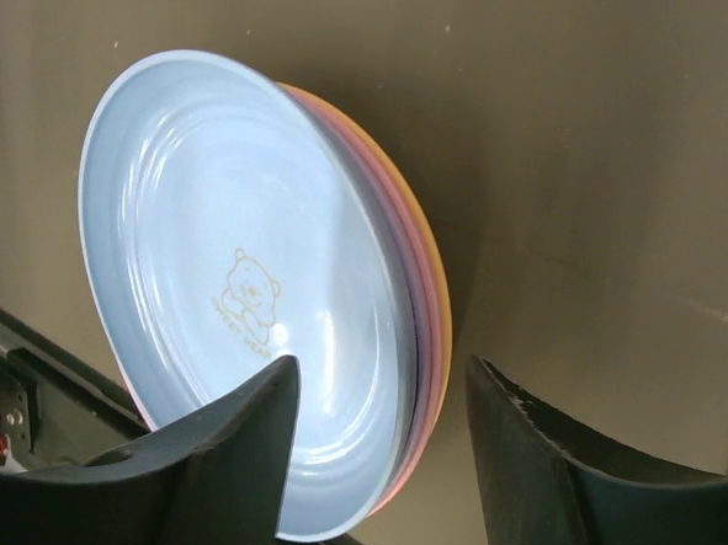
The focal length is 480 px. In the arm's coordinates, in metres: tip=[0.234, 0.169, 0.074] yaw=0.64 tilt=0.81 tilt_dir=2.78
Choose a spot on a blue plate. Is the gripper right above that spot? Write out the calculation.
Blue plate: at (239, 251)
Spot straight below the gripper: (456, 320)
Error right in the picture: about -0.101 m
Error up in the picture: about 0.024 m
Picture right, in the arm's axes = (cos(yaw), sin(yaw)) = (cos(0.64), sin(0.64)) = (0.802, 0.597)
Picture up, in the arm's axes = (-sin(yaw), cos(yaw)) = (-0.597, 0.802)
Move = error right * picture right + error up * picture up = -0.101 * (0.802, 0.597) + 0.024 * (-0.597, 0.802) = (-0.095, -0.041) m
Target = tip + move = (0.234, 0.169) + (-0.095, -0.041) = (0.139, 0.128) m
Length of the move = sqrt((-0.095)^2 + (-0.041)^2) = 0.103 m
Lined up (within 0.02 m)? 0.103 >= 0.02, so no
